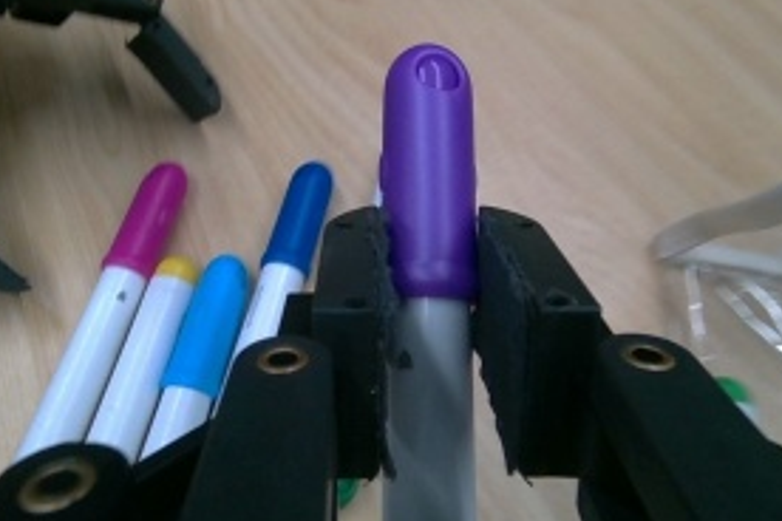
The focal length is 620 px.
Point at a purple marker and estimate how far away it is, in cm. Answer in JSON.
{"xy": [69, 406], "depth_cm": 17.3}
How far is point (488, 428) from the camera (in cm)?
19.3
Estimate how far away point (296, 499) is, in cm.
5.0
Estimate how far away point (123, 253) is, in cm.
19.9
